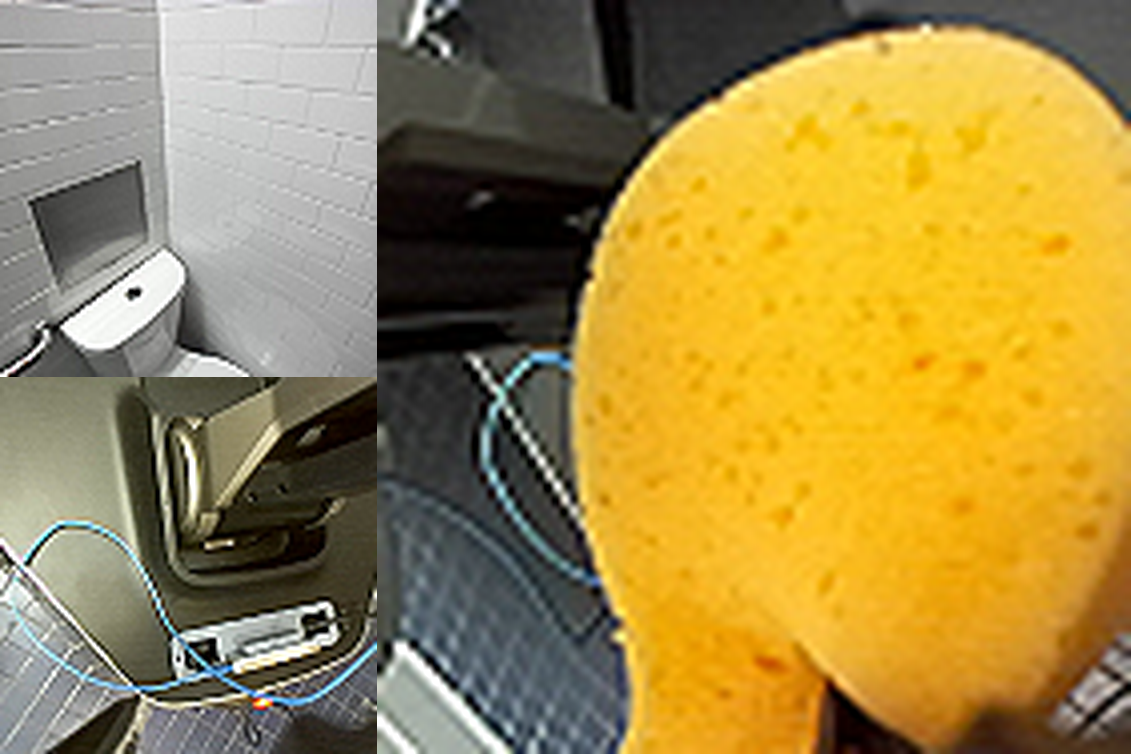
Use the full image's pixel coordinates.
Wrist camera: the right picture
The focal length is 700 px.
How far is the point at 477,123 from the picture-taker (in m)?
0.218

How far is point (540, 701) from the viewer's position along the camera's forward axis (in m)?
1.090

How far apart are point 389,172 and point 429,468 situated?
3.373ft

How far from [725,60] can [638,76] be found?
8.4 cm

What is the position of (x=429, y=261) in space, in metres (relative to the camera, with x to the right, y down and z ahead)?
(-0.097, -0.035, 0.212)

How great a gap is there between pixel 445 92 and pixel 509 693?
1.126m

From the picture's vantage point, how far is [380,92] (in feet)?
0.625

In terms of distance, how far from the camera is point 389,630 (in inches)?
25.50

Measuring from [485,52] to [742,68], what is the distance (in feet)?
0.769

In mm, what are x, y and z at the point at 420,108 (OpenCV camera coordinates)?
(-94, -76, 201)

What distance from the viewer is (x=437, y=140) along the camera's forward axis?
0.672 ft

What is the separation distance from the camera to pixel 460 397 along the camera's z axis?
106.1 cm

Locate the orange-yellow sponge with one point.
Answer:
[926,381]

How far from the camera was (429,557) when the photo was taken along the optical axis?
3.809 feet

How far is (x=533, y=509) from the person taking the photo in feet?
3.361
